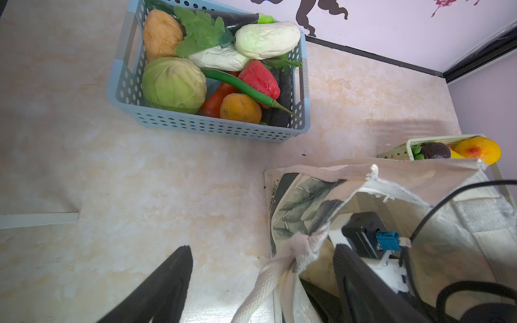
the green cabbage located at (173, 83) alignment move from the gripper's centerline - 0.12 m left; 0.06 m up
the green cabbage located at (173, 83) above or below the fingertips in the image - above
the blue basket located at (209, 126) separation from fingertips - 0.24 m
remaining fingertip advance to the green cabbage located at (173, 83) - 0.21 m
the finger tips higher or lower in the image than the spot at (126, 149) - lower
